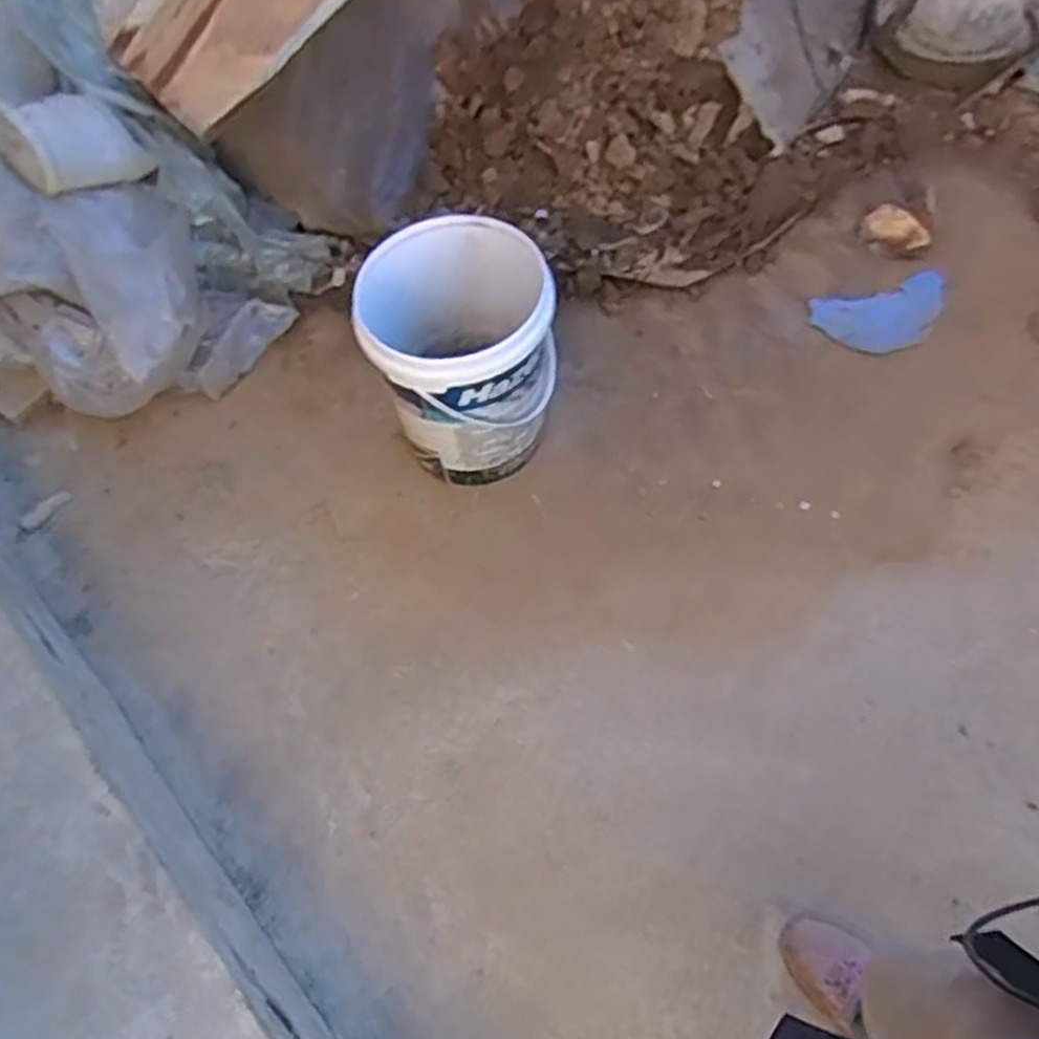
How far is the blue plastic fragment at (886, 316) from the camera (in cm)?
164.6
